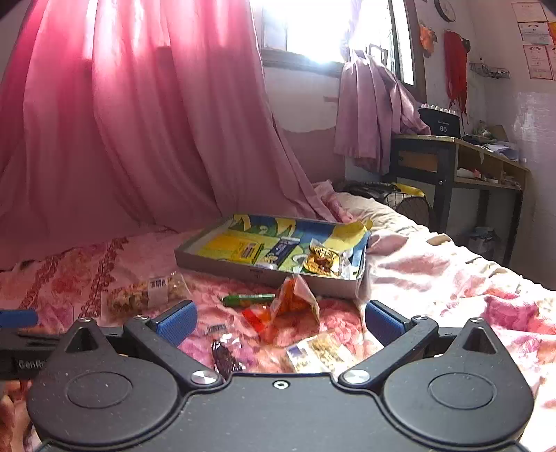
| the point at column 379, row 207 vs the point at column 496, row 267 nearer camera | The point at column 496, row 267. |
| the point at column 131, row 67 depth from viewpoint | 542 millimetres. |
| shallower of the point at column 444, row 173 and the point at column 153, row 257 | The point at column 153, row 257. |
